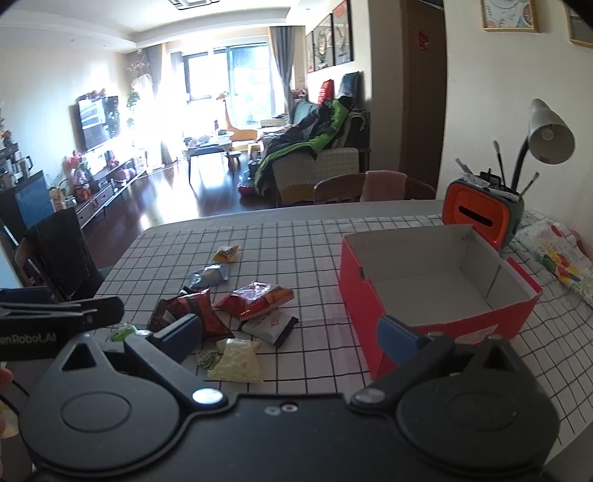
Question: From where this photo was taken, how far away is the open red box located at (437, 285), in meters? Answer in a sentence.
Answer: The open red box located at (437, 285) has a depth from the camera of 0.47 metres.

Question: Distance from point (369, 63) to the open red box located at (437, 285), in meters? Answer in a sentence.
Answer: The distance from the open red box located at (437, 285) to point (369, 63) is 2.09 metres.

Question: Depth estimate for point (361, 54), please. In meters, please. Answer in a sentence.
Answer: The estimated depth of point (361, 54) from the camera is 1.86 metres.

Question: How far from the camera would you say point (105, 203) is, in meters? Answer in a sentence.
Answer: The distance between the lens and point (105, 203) is 2.69 metres.

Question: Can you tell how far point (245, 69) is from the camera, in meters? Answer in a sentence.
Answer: Point (245, 69) lies at roughly 3.98 metres from the camera.

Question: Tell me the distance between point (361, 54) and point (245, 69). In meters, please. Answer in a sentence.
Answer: Between point (361, 54) and point (245, 69), the distance is 2.94 metres.

